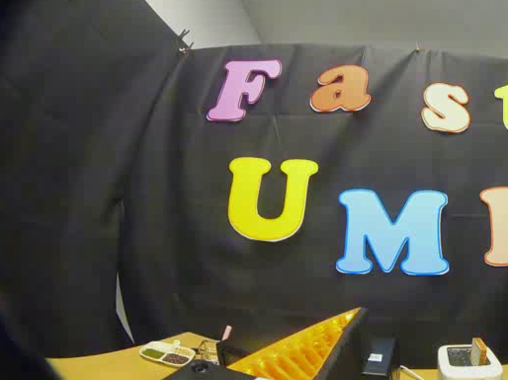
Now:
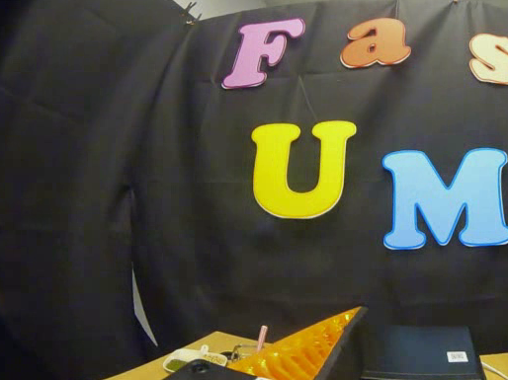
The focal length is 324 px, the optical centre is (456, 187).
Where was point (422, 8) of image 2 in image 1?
[387, 55]
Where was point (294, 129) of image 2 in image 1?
[265, 164]
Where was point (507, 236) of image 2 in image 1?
[444, 268]
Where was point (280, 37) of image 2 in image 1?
[259, 76]
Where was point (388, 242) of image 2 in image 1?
[340, 266]
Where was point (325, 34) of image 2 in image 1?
[299, 76]
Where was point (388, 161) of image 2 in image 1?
[344, 197]
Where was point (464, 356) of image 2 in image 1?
[379, 360]
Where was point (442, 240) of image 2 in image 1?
[386, 268]
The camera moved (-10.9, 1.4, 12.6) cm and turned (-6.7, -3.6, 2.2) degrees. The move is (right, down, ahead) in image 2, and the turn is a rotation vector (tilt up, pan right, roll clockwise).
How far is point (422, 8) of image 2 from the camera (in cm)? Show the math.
Match in image 1: (387, 55)
Lens distortion: too large to triangulate
Depth ≈ 105.5 cm
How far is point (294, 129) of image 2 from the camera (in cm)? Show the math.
Match in image 1: (265, 164)
Lens distortion: too large to triangulate
Depth ≈ 87.5 cm
